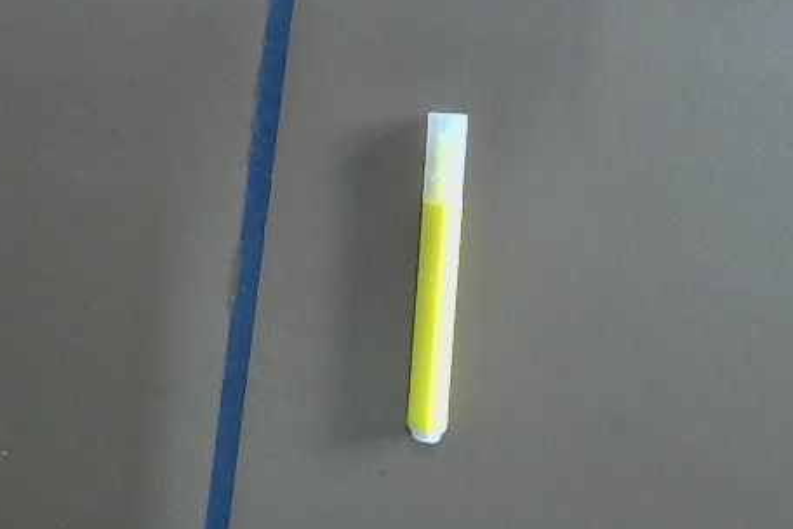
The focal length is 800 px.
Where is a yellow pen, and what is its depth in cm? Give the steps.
Pixel: (437, 291)
Opposite edges: (426, 443), (448, 113)
Size in the image = sqrt((448 - 426)^2 + (443 - 113)^2) = 331 px
Physical size ≈ 13.3 cm
Depth = focal length * physical size / size in the image = 800 * 13.3 / 331 = 32.1 cm
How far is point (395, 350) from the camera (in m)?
0.33
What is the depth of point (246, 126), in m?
0.32
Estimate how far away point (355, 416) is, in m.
0.33
